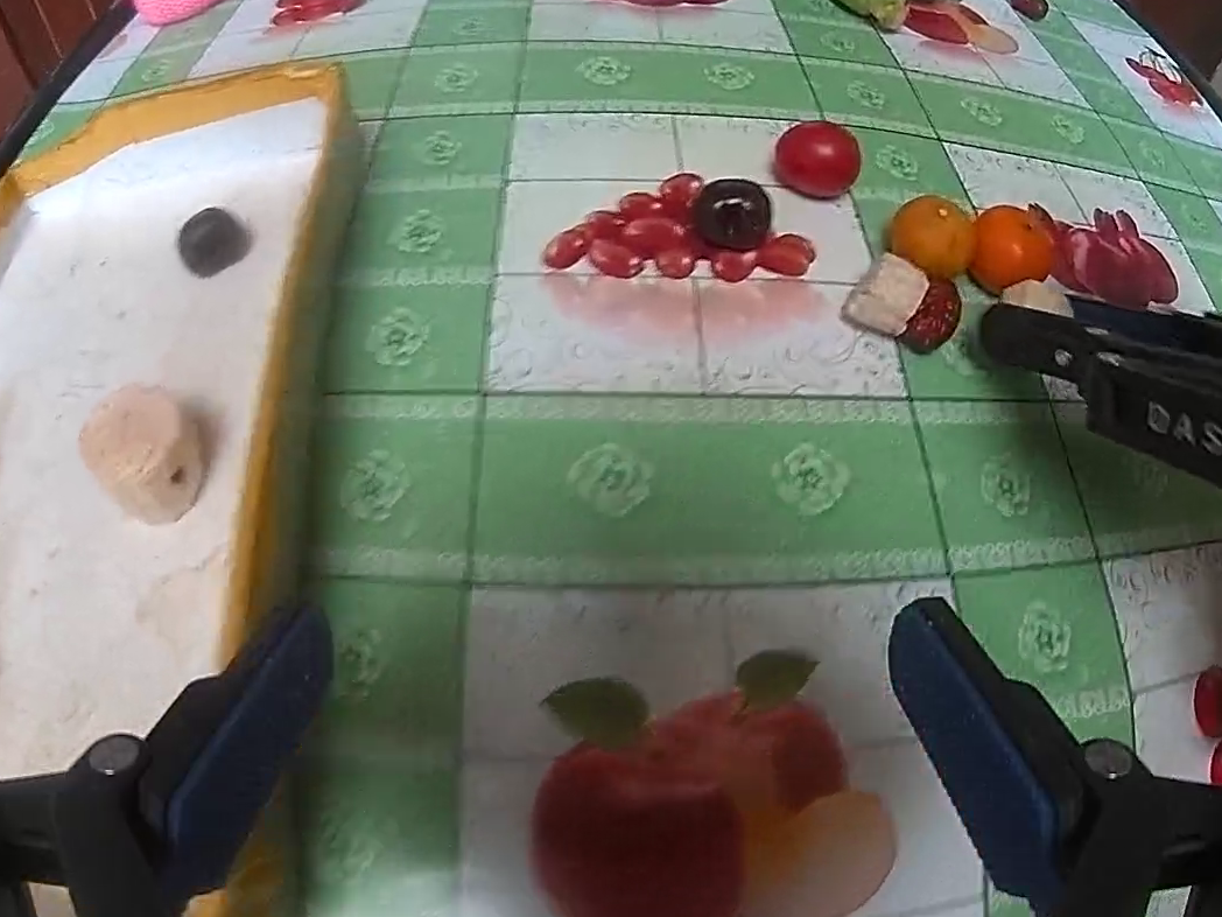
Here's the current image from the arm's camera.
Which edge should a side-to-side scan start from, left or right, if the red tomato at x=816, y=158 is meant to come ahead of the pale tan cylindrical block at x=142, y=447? right
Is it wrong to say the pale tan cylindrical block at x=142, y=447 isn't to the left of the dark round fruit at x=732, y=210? yes
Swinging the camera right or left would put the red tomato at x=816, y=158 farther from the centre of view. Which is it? left
